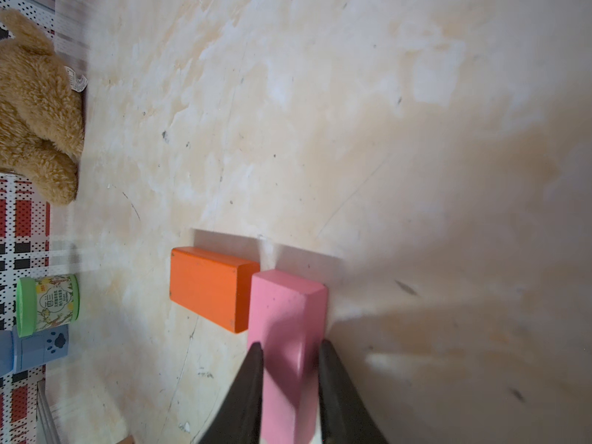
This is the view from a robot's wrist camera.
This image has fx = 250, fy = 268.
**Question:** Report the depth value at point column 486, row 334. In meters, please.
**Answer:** 0.071 m

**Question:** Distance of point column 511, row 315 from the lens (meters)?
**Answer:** 0.068 m

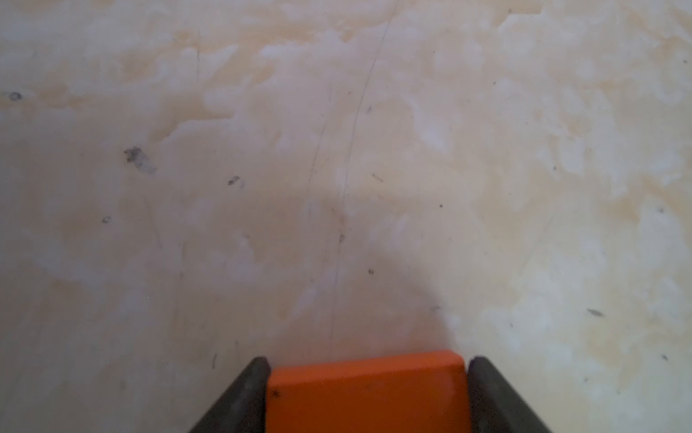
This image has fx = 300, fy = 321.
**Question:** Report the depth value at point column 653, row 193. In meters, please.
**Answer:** 0.128 m

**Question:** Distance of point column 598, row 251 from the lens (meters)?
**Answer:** 0.121 m

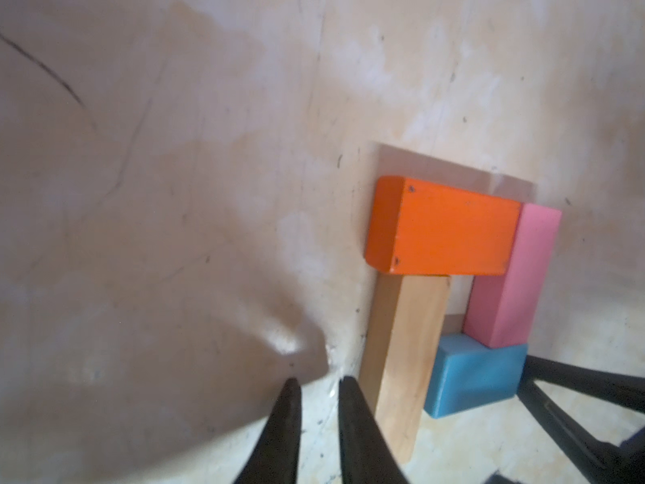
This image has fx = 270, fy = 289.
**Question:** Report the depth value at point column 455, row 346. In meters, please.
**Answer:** 0.119 m

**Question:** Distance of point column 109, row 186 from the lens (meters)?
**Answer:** 0.064 m

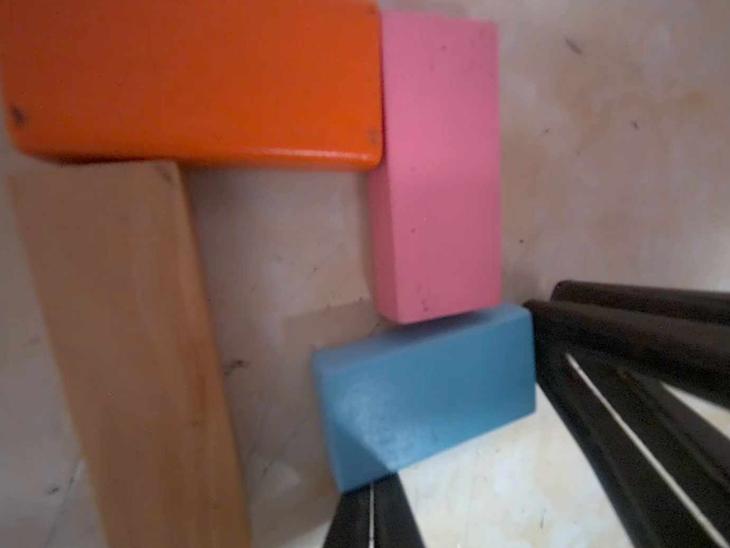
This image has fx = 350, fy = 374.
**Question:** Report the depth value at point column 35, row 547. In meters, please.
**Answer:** 0.072 m

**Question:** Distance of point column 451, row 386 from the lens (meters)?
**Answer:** 0.085 m

